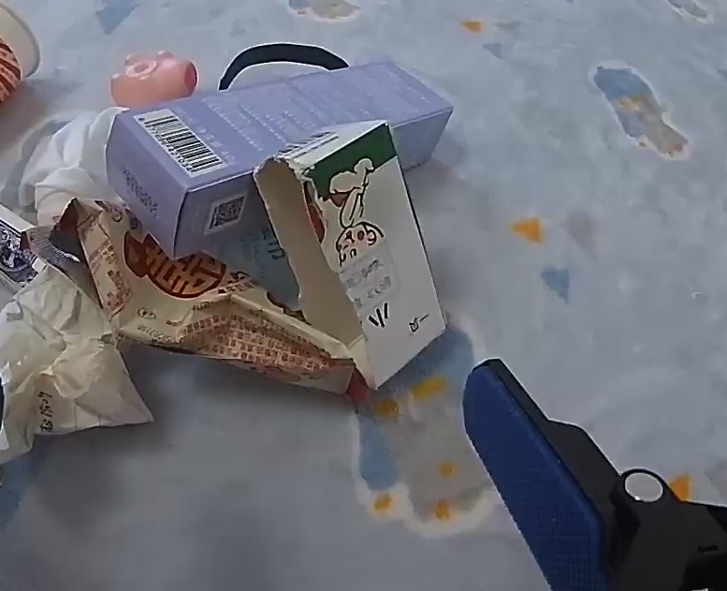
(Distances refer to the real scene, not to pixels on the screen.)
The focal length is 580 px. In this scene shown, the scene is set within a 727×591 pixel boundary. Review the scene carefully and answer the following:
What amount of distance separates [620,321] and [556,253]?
43 mm

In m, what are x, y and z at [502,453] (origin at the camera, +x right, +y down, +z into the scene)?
(0.027, 0.030, 0.105)

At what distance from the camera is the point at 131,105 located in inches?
10.24

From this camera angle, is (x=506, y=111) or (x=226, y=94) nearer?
(x=226, y=94)

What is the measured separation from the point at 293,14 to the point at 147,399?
0.269 m

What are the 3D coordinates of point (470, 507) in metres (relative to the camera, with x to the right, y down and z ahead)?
(0.039, 0.073, 0.188)

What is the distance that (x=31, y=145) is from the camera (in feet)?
0.855

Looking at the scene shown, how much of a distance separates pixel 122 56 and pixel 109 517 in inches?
10.60

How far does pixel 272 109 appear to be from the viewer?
19.9cm

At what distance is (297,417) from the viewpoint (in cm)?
20.0

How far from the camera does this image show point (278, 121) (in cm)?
19.5

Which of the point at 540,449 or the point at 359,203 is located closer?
the point at 540,449

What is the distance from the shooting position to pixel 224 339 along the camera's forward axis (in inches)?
7.12

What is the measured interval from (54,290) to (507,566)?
183 mm

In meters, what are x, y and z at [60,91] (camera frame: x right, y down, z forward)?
(-0.175, -0.117, 0.286)

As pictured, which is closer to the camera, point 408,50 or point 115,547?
point 115,547

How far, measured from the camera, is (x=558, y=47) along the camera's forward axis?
348 millimetres

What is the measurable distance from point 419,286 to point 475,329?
44mm

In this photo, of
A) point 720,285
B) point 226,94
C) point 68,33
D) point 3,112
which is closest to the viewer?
point 226,94

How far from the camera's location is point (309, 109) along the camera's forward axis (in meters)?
0.208

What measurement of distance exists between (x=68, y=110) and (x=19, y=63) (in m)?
0.040

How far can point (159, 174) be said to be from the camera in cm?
16.1

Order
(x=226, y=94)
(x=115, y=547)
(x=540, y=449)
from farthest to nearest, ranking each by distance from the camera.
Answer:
(x=226, y=94)
(x=115, y=547)
(x=540, y=449)
